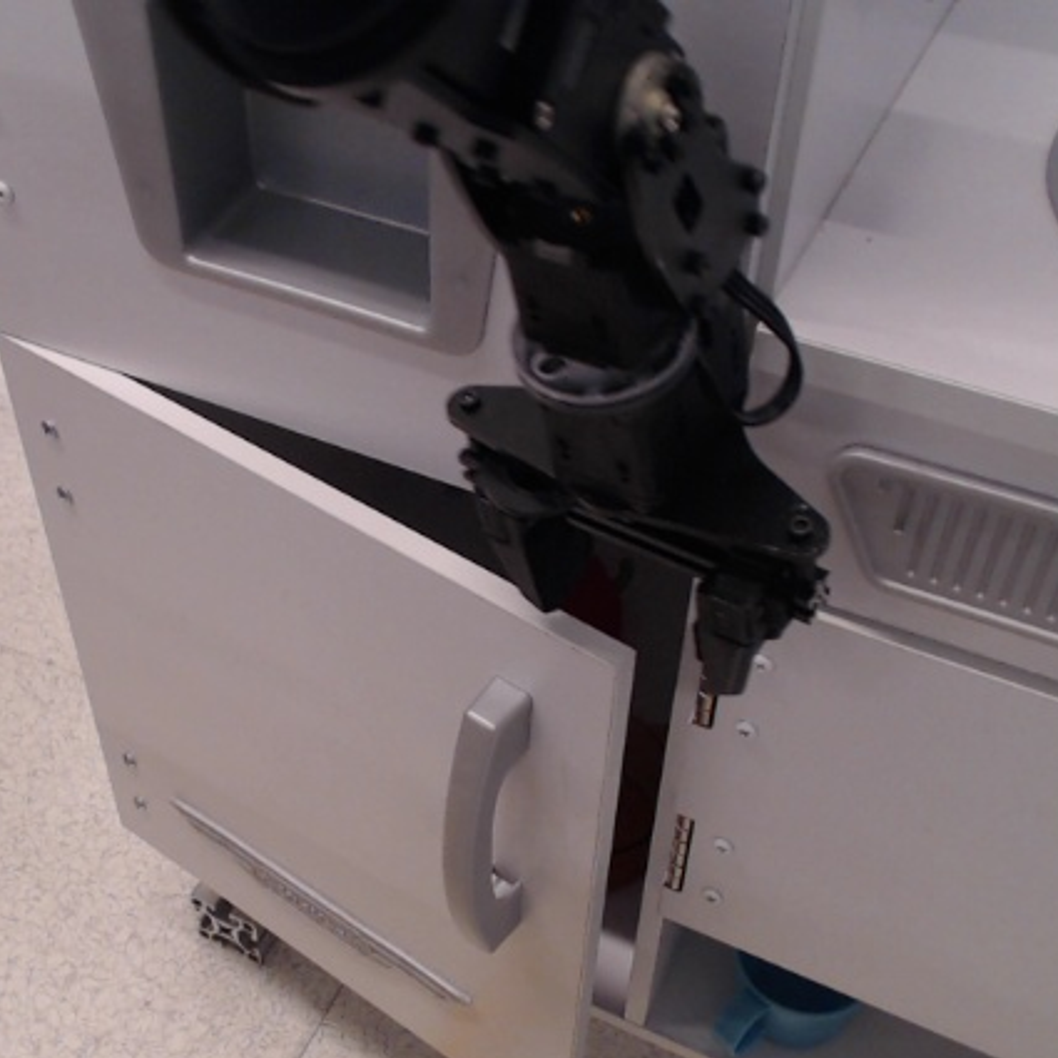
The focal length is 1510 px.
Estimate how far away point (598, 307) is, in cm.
30.2
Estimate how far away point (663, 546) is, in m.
0.371
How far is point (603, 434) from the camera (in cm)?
33.6
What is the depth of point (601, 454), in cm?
34.3
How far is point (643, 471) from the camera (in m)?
0.339
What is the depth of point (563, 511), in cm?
38.9
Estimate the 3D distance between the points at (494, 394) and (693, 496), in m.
0.061
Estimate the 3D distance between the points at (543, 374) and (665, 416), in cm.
3.1
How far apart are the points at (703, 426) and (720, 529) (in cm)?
2.6
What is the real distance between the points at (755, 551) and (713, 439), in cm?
3.3
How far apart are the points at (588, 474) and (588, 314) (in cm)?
5.6
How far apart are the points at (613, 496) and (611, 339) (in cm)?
5.5
